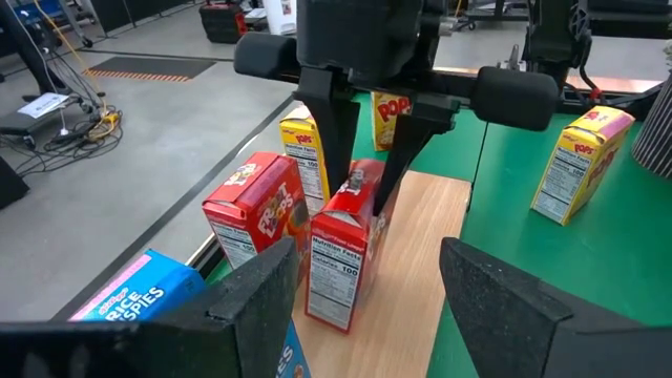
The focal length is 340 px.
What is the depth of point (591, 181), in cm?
38.4
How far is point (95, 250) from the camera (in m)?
1.696
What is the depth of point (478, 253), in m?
0.091
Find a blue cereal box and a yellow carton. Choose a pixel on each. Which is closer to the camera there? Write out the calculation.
Blue cereal box: at (158, 284), depth ≈ 19.1 cm
Yellow carton: at (591, 140), depth ≈ 34.1 cm
Comparison: 19.1 < 34.1
Closer to the camera: blue cereal box
